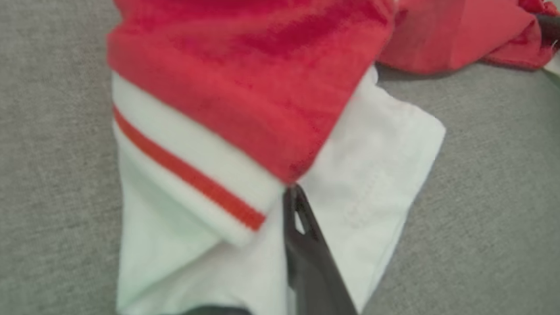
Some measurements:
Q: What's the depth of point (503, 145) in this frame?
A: approximately 0.168 m
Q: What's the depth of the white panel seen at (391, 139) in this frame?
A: approximately 0.128 m
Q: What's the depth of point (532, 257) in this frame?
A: approximately 0.144 m
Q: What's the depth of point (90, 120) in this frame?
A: approximately 0.093 m
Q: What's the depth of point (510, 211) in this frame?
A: approximately 0.149 m
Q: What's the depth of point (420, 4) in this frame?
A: approximately 0.150 m
